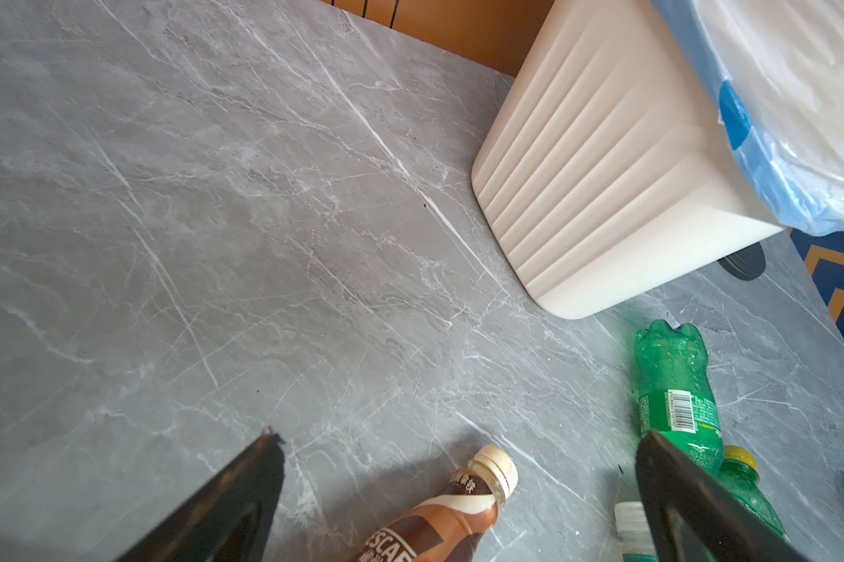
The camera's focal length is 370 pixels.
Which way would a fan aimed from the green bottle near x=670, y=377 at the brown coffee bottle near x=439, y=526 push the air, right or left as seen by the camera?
left

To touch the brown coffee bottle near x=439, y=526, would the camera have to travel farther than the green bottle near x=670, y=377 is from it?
no

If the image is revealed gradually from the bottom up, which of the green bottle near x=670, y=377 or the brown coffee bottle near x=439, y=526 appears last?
the green bottle

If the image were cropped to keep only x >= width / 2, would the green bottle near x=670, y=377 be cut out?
no

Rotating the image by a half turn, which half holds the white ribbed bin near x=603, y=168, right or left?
left

